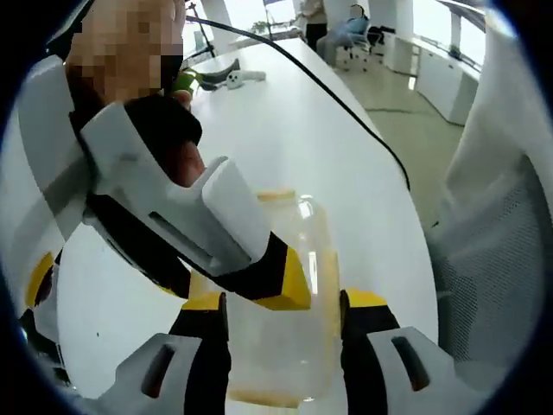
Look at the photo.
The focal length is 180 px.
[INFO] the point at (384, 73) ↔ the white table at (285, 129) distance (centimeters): 327
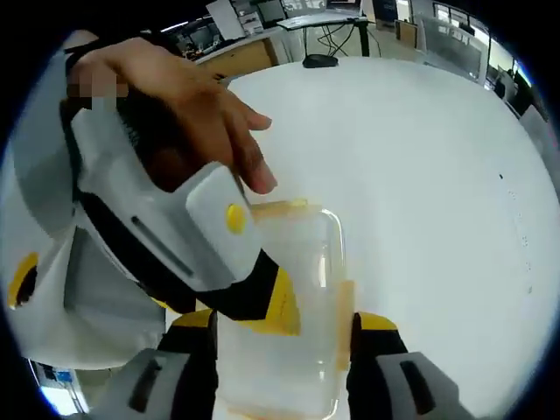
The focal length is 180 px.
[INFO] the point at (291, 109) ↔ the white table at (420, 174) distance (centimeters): 25
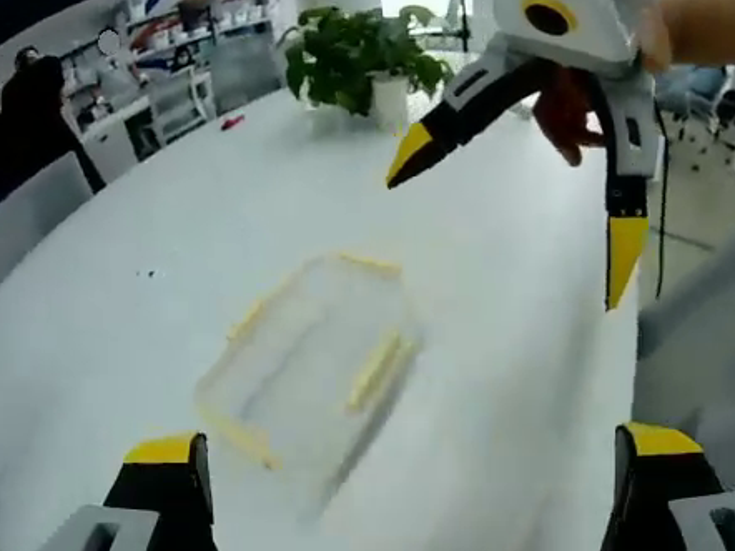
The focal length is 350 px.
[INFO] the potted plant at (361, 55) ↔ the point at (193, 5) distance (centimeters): 420
